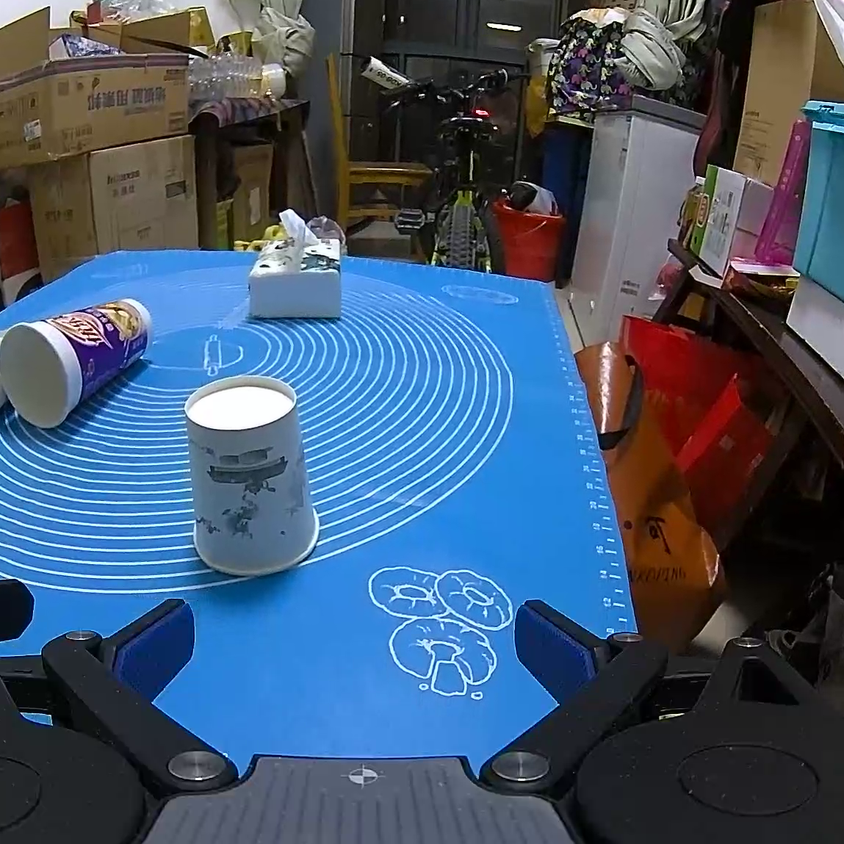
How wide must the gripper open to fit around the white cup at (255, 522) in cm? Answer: 5.3 centimetres
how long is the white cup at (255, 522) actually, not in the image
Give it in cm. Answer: 9.7 centimetres
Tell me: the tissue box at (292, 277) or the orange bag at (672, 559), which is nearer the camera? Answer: the tissue box
